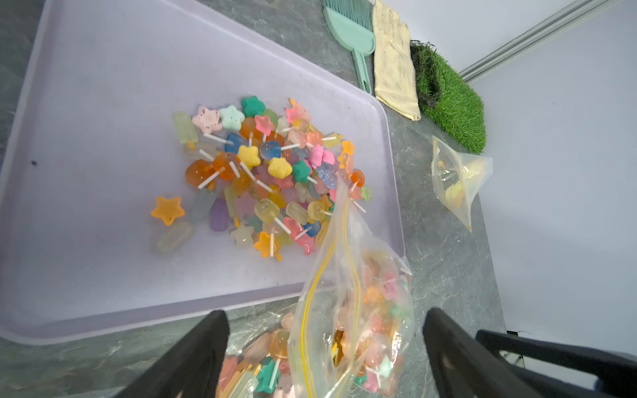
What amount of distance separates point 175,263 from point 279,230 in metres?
0.09

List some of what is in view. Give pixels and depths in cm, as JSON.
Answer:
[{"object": "lavender tray", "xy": [104, 137], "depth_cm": 16.3}, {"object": "candies", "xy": [261, 172], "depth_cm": 21.2}]

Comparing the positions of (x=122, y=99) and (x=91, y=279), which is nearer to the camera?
(x=91, y=279)

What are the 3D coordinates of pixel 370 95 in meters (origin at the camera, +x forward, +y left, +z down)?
(0.362, -0.080, -0.153)

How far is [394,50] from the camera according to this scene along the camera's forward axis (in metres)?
0.46

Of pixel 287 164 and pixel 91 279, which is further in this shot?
pixel 287 164

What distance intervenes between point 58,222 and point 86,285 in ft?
0.14

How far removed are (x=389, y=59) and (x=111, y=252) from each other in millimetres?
501

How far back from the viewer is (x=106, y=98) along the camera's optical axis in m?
0.17

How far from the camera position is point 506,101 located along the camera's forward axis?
24.79 inches

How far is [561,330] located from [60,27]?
2.935ft

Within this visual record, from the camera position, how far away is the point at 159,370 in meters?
0.06

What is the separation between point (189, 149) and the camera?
0.634ft

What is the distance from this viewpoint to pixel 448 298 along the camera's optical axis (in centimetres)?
40.3

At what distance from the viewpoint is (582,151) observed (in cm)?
50.8

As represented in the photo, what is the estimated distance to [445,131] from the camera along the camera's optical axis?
1.794 ft

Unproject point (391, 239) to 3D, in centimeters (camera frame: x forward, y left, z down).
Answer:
(33.5, -10.7, 6.0)

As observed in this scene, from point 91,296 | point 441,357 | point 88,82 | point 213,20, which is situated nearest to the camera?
point 441,357
